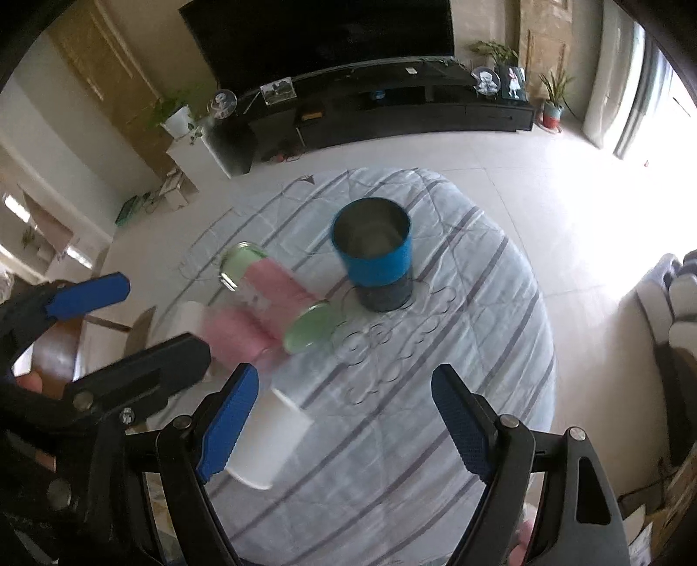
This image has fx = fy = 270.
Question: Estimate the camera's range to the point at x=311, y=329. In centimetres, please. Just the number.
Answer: 27.2

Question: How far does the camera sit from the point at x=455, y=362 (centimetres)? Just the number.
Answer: 25.1

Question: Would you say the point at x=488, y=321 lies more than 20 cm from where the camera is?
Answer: Yes

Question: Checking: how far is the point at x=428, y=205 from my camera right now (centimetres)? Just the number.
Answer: 33.0

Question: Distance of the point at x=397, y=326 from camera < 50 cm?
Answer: Yes

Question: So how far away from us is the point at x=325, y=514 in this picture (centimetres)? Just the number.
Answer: 21.2

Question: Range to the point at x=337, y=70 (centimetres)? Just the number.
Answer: 120.3

